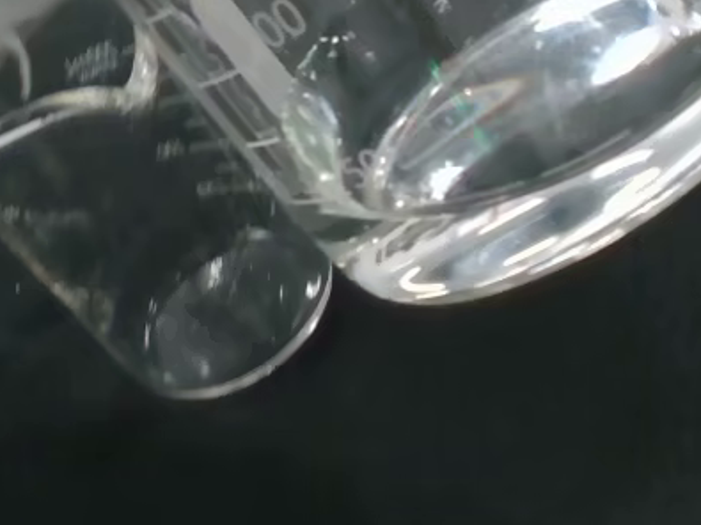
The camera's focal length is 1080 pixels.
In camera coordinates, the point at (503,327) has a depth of 25.4 centimetres.
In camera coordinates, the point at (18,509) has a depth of 27.9 centimetres.
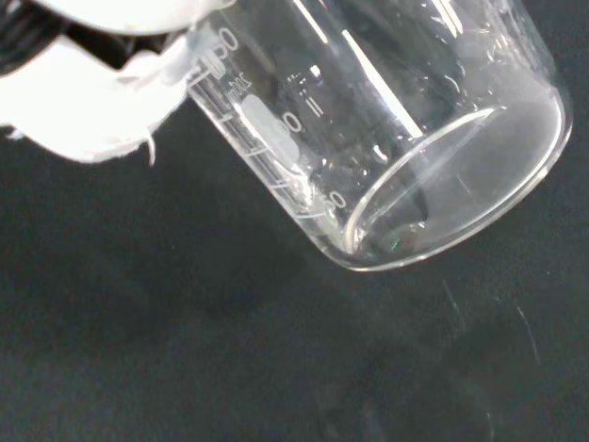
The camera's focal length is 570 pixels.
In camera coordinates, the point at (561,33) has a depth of 30.1 centimetres.
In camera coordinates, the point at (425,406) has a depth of 26.1 centimetres.
